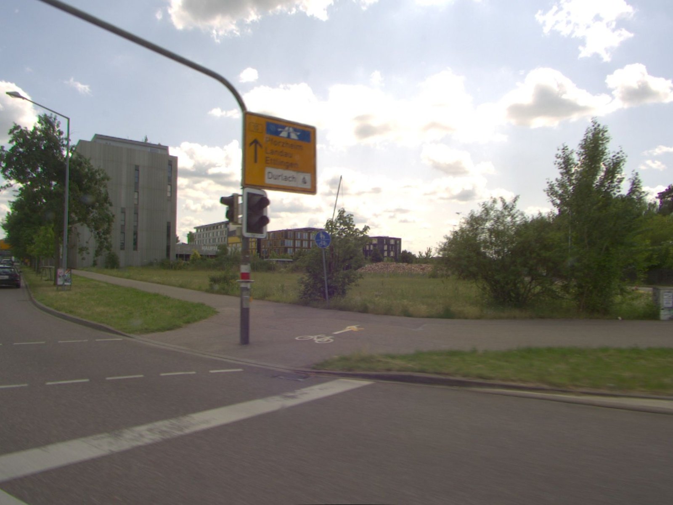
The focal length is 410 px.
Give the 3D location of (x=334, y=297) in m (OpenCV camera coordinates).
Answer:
(-0.09, 1.85, 17.61)

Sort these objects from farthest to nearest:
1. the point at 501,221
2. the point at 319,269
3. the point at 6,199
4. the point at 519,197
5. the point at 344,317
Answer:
the point at 6,199 > the point at 319,269 > the point at 519,197 > the point at 501,221 > the point at 344,317

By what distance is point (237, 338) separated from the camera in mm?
9482

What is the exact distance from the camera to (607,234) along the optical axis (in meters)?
14.0

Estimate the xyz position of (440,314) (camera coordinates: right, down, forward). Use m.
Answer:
(3.29, 1.89, 12.96)

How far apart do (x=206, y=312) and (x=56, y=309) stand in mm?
5157

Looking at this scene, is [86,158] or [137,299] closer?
[137,299]

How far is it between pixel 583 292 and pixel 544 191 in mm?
3696

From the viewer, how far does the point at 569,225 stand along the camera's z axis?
13849mm

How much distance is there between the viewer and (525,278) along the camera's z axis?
13840mm

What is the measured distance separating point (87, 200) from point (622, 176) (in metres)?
30.8

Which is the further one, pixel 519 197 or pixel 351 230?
pixel 351 230

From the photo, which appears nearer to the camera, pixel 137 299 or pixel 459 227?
pixel 459 227

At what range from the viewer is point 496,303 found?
46.6 feet

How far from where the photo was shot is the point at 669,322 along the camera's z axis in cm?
1275

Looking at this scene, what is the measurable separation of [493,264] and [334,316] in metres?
5.88

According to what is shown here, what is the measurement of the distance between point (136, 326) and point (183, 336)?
158 cm

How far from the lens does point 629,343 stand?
9.47 metres

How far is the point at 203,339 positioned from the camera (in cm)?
929

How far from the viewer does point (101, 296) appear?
1869 centimetres

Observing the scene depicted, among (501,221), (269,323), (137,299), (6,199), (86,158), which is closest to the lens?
(269,323)

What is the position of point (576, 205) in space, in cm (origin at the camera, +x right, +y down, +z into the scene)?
(828, -155, 1410)

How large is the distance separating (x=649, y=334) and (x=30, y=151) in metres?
32.5
